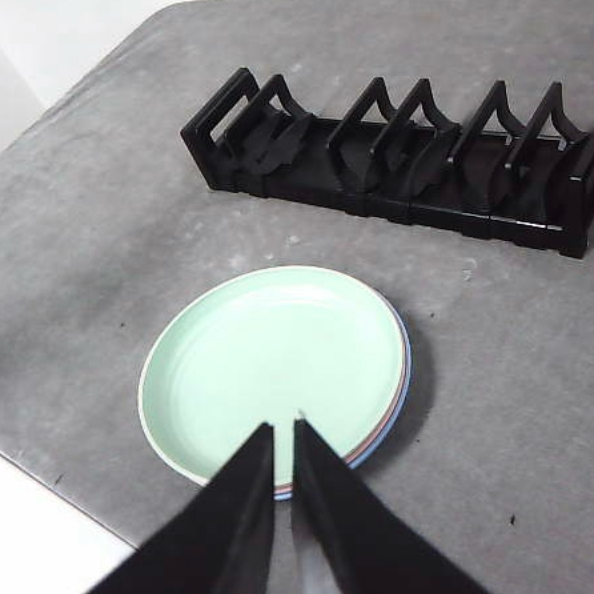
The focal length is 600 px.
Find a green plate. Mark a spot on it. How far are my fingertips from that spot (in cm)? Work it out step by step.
Where the fingertips would meet: at (285, 442), depth ≈ 12.3 cm
Green plate: at (280, 345), depth ≈ 49.0 cm
Forward = object depth − fingertip depth = 49.0 − 12.3 = 36.7 cm
Right of the fingertips ≈ -0.2 cm
Down from the fingertips ≈ 1.0 cm
Total distance = √(forward² + right² + down²) = √(36.7² + (-0.2)² + 1.0²) = 36.7 cm
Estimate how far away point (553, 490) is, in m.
0.359
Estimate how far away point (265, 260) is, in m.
0.577
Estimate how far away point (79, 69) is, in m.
1.458
